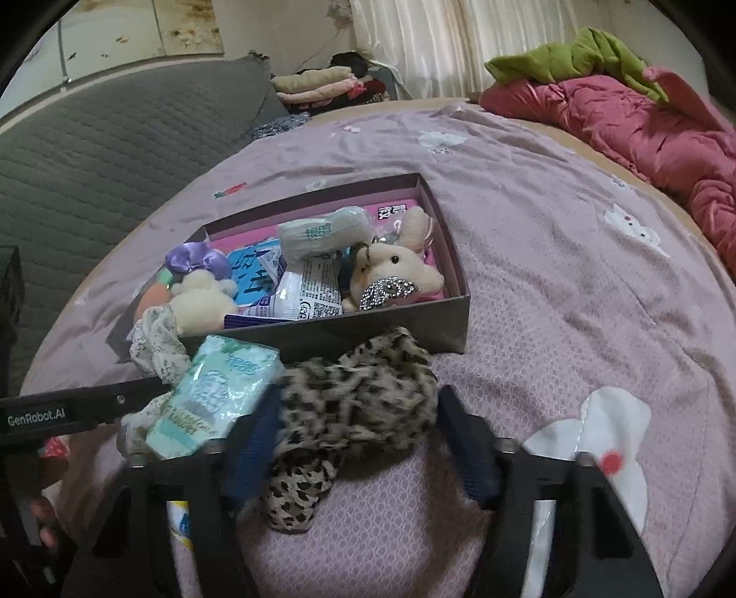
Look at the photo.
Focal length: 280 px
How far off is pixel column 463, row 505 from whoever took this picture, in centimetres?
9.6
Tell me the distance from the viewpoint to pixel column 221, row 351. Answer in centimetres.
13.1
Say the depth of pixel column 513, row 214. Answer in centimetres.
23.4
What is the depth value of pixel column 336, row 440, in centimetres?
10.3
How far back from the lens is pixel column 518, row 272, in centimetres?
18.3
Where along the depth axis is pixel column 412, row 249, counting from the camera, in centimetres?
16.8
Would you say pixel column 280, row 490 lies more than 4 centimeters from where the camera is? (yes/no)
yes
